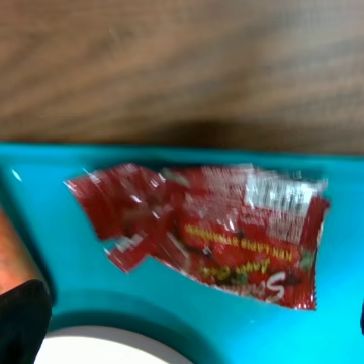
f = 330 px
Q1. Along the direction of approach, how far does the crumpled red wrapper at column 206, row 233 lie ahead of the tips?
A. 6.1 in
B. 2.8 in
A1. B

